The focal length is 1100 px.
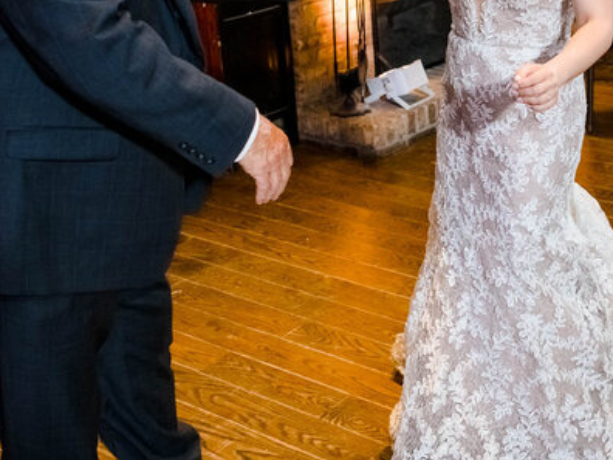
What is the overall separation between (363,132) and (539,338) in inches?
103

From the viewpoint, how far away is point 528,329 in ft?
8.77

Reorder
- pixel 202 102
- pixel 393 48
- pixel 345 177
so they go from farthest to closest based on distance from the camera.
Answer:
pixel 393 48, pixel 345 177, pixel 202 102

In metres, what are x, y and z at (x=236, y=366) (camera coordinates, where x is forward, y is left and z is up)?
(3.40, 0.20, -0.40)

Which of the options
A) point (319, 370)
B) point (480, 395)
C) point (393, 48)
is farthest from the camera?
point (393, 48)

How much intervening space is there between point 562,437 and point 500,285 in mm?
402

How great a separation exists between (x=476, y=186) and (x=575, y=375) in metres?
0.52

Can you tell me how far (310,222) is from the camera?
4.44m

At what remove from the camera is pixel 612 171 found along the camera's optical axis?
476 centimetres

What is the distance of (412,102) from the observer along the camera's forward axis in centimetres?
542

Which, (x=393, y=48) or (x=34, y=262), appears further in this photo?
(x=393, y=48)

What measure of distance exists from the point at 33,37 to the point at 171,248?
0.51 metres

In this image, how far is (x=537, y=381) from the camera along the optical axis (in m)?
2.69

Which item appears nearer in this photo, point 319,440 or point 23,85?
point 23,85

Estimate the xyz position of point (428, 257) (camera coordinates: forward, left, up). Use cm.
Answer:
(291, -32, -7)

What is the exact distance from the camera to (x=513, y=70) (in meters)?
2.64

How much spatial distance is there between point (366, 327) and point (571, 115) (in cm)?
117

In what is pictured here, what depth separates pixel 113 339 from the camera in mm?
2345

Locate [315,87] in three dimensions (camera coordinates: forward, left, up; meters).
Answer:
(5.52, -0.04, 0.71)

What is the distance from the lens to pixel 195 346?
3545 millimetres

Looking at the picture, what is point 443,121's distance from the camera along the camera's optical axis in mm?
2814

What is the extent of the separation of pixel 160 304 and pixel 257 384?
968mm
